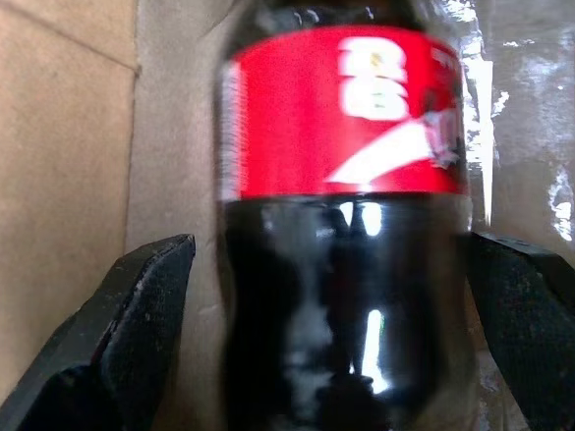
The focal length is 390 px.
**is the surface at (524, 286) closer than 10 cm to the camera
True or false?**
True

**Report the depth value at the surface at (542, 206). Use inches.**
4.1 in.

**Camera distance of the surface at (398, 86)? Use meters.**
The surface at (398, 86) sits about 0.079 m away.

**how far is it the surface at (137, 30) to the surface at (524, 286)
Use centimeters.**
The distance is about 11.4 cm.

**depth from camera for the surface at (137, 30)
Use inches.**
4.2 in from the camera.

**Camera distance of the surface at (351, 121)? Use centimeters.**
Its depth is about 7.6 cm.

